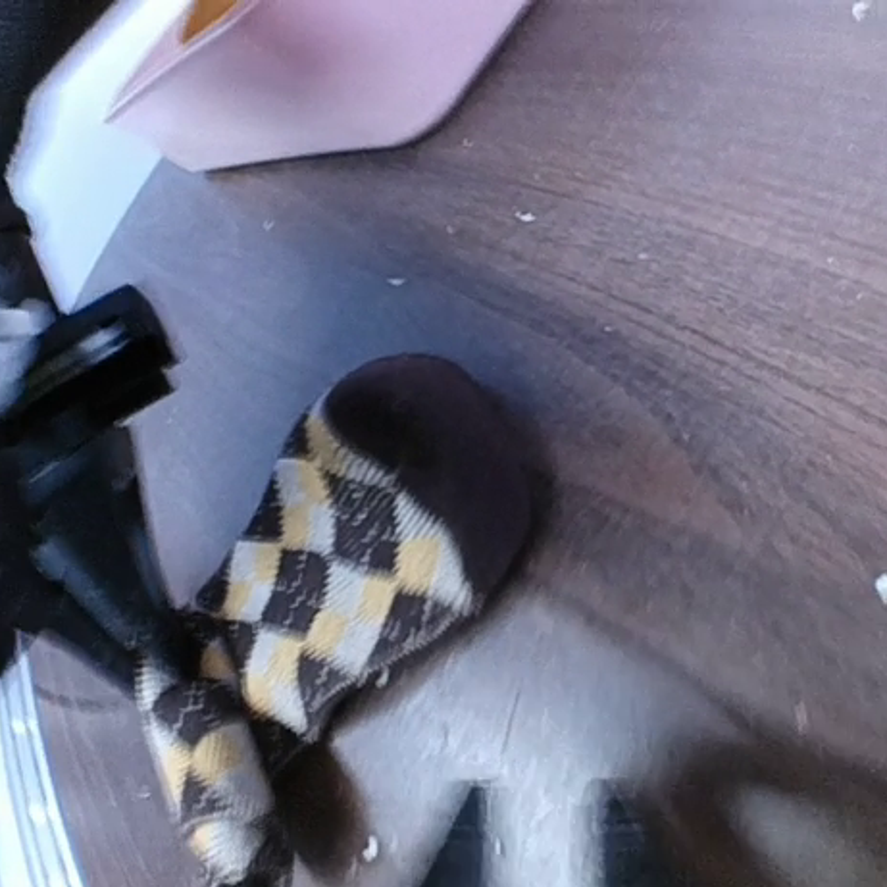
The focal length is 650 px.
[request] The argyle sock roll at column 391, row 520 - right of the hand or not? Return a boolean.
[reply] False
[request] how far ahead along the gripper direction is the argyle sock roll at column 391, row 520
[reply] 6.9 cm
